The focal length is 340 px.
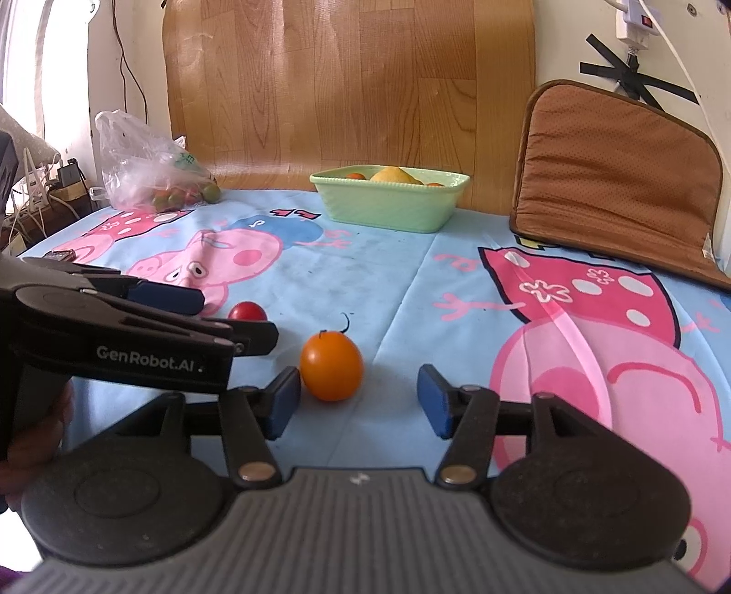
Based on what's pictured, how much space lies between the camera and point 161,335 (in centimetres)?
9.8

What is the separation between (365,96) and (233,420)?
53.2cm

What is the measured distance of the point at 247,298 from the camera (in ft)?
0.77

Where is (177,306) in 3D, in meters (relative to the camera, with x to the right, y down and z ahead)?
(-0.120, 0.007, 0.204)

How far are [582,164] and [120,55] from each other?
1020mm

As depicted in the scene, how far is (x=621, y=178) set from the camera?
0.37m

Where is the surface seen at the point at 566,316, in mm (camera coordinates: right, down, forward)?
(138, 14, 197)

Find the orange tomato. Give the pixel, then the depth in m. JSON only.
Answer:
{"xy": [331, 366], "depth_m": 0.146}

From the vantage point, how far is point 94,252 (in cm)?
33.0

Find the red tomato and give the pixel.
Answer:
(247, 312)

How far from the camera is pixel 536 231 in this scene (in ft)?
1.11

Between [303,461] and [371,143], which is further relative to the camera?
[371,143]

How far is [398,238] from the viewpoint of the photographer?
334 mm

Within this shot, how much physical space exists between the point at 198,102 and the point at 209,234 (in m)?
0.47

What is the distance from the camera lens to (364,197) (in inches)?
13.68

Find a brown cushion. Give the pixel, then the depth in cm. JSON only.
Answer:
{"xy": [612, 178], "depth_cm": 37.7}

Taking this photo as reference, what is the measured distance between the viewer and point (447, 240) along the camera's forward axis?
32.9 centimetres

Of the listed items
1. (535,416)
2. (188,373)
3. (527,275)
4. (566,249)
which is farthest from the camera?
(566,249)

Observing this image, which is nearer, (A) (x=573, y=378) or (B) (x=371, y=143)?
(A) (x=573, y=378)

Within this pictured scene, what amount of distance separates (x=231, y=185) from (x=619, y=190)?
0.69 meters
